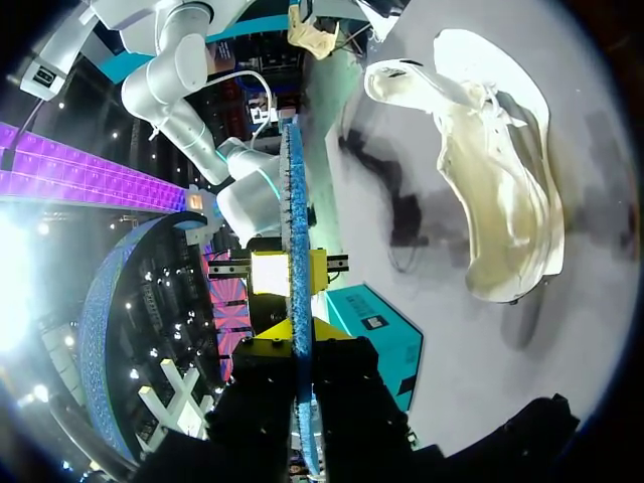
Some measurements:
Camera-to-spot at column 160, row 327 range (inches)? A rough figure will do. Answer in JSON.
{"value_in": 164}
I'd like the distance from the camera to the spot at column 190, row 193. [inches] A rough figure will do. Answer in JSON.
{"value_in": 224}
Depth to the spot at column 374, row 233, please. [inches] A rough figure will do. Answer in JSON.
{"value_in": 23}
